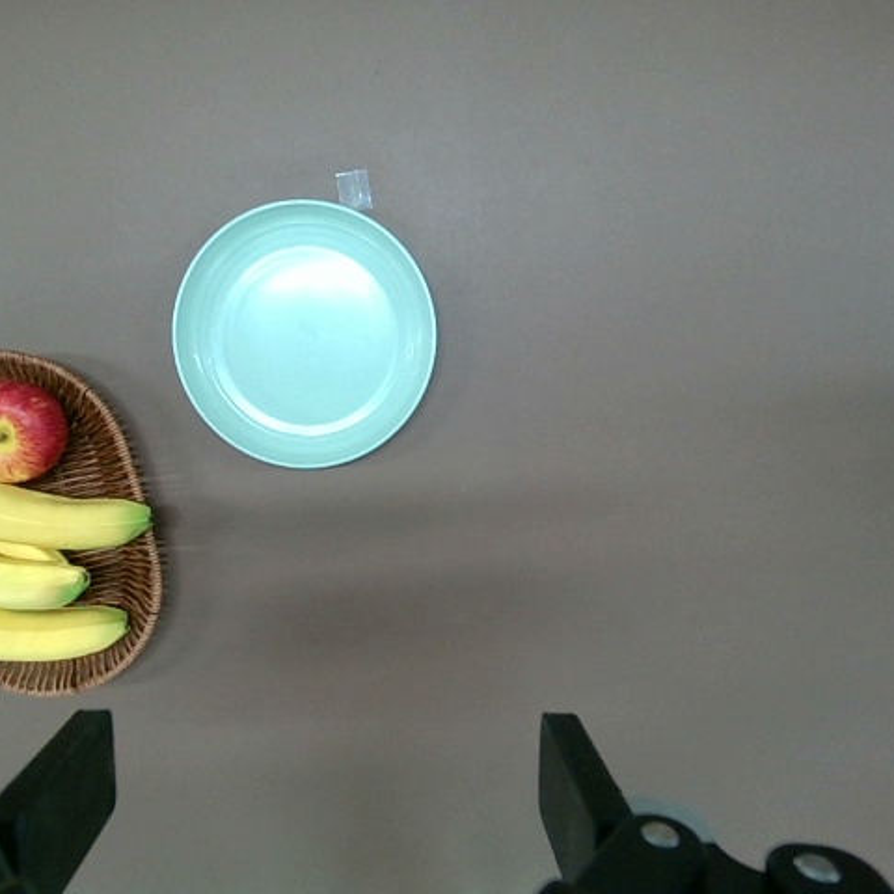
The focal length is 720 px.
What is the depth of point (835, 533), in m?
0.575
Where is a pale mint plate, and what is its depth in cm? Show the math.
Pixel: (304, 332)
Opposite edges: (209, 239), (399, 428)
Size in pixels = √((399 - 209)² + (428 - 239)²) = 268 px
Real size ≈ 19.9 cm
Depth = focal length · real size / size in pixels = 720 · 19.9 / 268 = 53.5 cm
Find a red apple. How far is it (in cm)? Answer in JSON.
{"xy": [10, 431], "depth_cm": 51.0}
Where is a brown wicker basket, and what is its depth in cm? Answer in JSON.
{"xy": [129, 561], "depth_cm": 57.6}
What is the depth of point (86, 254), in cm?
55.4
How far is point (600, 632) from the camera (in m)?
0.592
